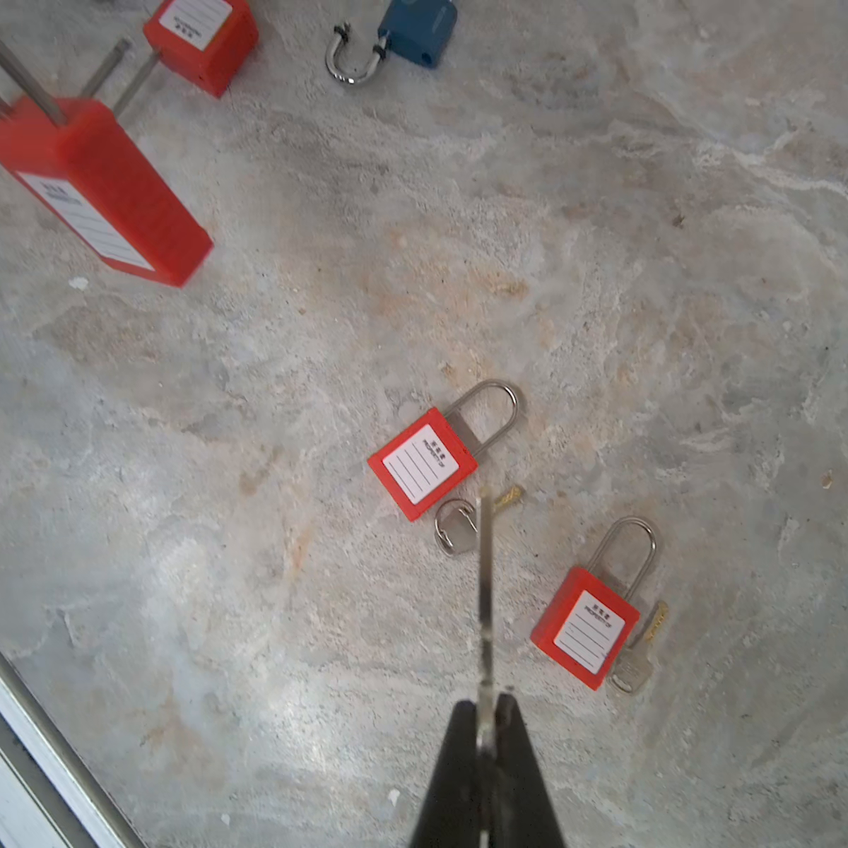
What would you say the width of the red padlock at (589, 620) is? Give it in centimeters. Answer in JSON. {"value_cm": 4.3}
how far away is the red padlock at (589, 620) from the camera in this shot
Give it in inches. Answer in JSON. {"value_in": 9.8}
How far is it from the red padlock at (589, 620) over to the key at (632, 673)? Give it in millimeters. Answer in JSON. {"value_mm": 46}
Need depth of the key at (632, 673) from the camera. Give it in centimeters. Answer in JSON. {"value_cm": 26.7}
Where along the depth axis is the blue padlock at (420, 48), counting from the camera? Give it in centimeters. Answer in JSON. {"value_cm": 28.5}
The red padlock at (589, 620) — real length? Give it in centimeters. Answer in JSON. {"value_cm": 9.2}
